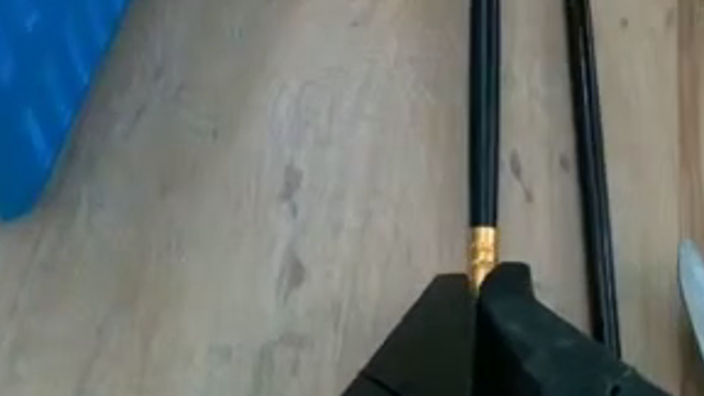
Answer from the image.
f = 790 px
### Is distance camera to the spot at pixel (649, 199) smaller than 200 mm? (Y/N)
Y.

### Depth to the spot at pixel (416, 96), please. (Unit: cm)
Around 13.5 cm.

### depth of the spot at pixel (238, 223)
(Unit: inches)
Around 5.0 in.

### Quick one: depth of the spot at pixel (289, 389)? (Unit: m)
Around 0.117 m.

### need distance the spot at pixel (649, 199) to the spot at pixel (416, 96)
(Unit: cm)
Around 4.2 cm.

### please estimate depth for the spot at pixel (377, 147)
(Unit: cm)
Around 13.1 cm.

